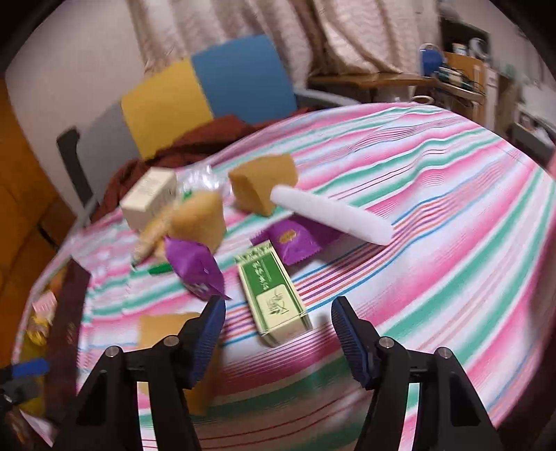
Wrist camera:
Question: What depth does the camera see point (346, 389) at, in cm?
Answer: 10.2 cm

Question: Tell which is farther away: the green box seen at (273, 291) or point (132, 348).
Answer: Point (132, 348)

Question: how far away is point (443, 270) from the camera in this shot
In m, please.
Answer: 0.131 m

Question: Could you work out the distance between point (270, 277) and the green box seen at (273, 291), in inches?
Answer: 0.5 in

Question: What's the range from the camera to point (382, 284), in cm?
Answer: 14.3 cm

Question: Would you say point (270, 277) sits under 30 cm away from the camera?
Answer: Yes

